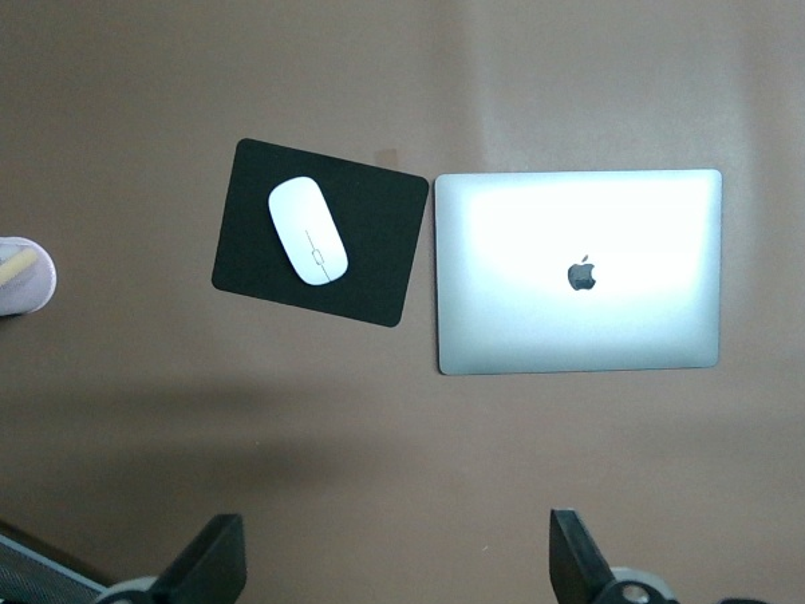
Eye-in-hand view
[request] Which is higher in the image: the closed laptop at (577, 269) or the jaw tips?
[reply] The closed laptop at (577, 269)
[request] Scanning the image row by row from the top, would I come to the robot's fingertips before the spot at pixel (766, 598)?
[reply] Yes
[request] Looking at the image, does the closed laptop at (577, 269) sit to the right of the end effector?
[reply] Yes
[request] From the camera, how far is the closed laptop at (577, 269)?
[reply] About 54.5 centimetres
